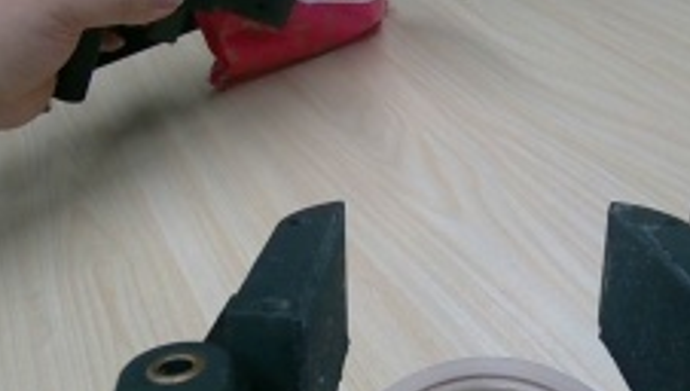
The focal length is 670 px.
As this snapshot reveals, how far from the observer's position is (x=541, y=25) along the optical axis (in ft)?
1.478

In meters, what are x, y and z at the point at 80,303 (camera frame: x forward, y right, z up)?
(0.342, -0.129, -0.054)

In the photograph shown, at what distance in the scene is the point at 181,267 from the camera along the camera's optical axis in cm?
34.7

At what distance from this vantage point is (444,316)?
0.955ft

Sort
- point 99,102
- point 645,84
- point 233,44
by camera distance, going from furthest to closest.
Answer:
point 99,102
point 233,44
point 645,84

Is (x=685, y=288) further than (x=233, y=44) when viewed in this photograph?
No

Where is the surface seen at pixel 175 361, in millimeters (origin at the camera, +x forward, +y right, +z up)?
(71, -17, -17)

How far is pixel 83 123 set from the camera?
0.464m

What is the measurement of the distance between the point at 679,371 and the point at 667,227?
0.072 ft

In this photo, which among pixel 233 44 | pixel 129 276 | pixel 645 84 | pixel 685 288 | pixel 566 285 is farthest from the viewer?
pixel 233 44

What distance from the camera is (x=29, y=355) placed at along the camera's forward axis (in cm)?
32.5

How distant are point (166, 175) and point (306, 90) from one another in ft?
0.346

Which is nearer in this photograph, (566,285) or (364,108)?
(566,285)

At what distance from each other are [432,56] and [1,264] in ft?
0.932

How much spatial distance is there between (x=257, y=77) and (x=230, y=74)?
0.074 feet

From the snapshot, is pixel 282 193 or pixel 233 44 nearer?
pixel 282 193

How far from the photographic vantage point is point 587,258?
298 millimetres

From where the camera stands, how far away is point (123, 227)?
378 millimetres

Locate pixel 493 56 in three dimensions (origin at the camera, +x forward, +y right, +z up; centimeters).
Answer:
(43.4, 9.9, 9.2)

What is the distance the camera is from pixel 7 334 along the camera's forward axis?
337 mm

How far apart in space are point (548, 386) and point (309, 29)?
13.00 inches

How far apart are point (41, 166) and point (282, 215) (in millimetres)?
176

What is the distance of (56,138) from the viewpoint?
458 mm
